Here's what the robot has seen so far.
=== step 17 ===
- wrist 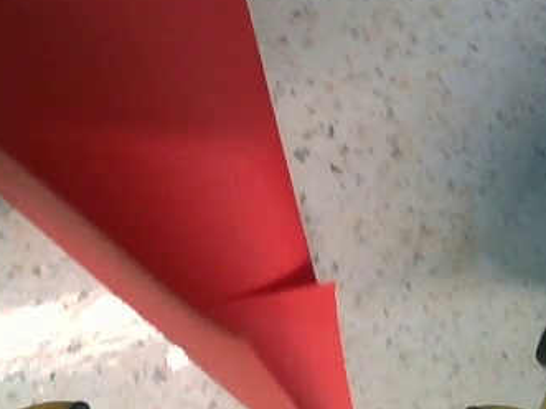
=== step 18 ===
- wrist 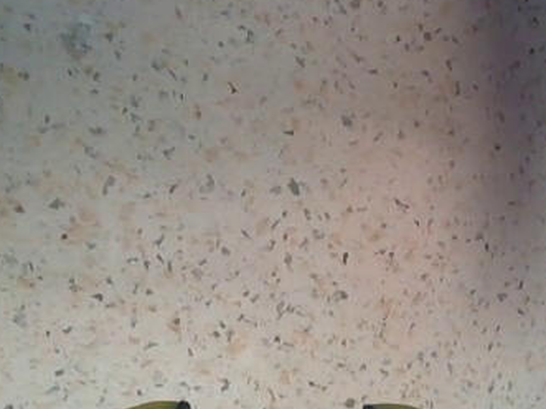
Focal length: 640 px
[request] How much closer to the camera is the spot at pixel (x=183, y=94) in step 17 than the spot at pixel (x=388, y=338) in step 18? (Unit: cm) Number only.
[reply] 7.3
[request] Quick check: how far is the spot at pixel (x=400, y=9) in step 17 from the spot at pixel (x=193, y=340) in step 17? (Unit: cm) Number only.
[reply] 10.0
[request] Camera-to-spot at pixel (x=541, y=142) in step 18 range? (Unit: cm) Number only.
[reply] 23.5
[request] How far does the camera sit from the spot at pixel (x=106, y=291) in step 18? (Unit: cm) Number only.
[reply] 16.8
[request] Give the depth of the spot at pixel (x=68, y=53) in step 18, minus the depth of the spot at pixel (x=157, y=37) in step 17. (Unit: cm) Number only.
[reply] 2.3
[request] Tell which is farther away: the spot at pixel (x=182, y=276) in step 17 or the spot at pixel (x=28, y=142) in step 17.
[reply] spot at pixel (x=182, y=276) in step 17
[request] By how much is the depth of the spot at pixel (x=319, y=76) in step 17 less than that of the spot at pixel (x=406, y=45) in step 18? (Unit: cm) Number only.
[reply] 4.4
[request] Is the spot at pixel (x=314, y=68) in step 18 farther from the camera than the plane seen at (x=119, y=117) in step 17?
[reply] Yes
